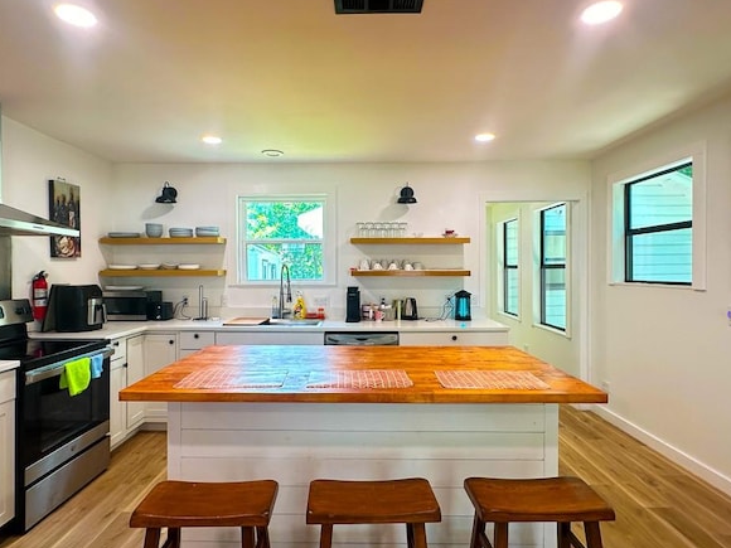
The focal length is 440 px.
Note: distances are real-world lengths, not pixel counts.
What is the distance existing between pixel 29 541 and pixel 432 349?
2.35 m

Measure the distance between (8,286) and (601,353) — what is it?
489 cm

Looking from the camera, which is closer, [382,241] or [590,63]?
[590,63]

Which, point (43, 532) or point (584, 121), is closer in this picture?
point (43, 532)

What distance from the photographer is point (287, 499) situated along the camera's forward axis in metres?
1.94

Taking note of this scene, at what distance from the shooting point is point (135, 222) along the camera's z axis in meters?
4.35

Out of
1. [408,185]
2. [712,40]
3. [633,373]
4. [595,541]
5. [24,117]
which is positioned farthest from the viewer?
[408,185]

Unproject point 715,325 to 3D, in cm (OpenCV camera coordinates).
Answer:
(225, 33, 290)

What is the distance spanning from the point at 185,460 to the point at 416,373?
3.56 feet

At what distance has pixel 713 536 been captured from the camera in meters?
2.35

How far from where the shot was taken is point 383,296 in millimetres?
4414

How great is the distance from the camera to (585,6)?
69.9 inches

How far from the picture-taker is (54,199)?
3.44 meters

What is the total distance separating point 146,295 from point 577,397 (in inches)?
148

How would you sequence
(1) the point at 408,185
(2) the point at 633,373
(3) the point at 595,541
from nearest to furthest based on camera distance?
(3) the point at 595,541, (2) the point at 633,373, (1) the point at 408,185

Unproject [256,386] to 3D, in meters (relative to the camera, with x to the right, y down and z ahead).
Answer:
(-0.44, 0.45, 1.76)

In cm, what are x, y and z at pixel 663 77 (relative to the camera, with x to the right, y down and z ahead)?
(164, -108, 246)

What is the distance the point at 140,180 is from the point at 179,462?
3.32 metres

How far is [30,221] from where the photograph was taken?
262cm

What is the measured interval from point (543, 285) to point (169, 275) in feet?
13.8

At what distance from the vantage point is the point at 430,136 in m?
3.51

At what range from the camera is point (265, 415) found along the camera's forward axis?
6.30 ft

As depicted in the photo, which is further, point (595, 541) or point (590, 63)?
point (590, 63)
